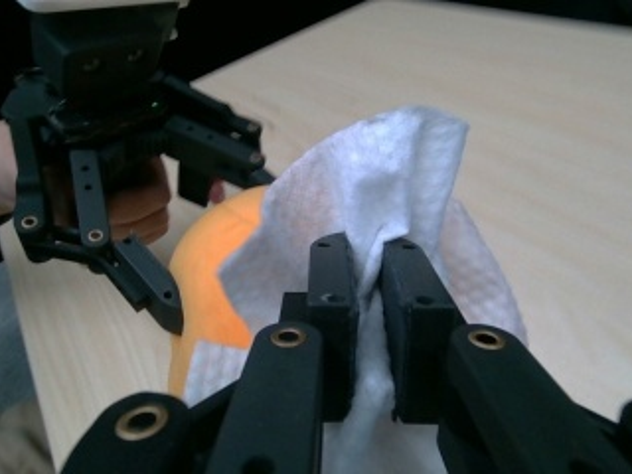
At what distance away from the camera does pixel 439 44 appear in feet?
1.631

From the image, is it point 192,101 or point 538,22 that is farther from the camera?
point 538,22

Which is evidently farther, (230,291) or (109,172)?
(109,172)

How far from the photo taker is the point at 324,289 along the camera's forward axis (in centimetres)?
7.9

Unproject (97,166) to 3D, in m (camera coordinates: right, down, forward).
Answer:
(-0.090, -0.029, 0.176)

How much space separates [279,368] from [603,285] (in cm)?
23.4

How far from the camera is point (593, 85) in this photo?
373 millimetres

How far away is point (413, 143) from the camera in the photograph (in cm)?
11.1

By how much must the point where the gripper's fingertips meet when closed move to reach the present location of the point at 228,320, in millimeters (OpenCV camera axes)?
(-34, 17, 6)

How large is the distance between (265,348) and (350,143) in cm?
6.4

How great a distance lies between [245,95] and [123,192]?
310 mm

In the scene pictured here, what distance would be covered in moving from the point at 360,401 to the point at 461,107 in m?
0.366

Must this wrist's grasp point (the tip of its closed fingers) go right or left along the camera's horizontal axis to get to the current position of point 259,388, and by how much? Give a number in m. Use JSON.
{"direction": "left", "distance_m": 0.017}

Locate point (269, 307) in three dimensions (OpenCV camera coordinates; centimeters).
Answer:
(-1.3, 1.9, 11.9)

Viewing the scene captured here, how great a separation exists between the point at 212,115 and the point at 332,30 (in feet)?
1.505

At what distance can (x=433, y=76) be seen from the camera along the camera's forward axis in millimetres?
444

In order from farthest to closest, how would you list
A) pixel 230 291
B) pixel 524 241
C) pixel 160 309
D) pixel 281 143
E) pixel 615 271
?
pixel 281 143 > pixel 524 241 > pixel 615 271 > pixel 160 309 > pixel 230 291

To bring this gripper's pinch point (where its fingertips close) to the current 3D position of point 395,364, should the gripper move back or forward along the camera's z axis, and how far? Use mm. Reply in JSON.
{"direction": "back", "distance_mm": 32}

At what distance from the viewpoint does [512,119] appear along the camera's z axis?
36.0 cm

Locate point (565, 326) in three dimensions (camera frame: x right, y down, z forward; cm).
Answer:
(12.8, 4.6, 21.8)

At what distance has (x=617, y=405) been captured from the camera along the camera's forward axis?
0.187m

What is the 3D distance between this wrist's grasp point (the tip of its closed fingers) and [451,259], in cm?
2.8

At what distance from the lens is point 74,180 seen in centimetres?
16.9

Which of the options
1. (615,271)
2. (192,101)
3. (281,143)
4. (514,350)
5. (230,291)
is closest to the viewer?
(514,350)

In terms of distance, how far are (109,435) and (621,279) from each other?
0.262 meters

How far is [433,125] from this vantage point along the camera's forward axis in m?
0.118

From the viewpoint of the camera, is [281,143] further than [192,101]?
Yes
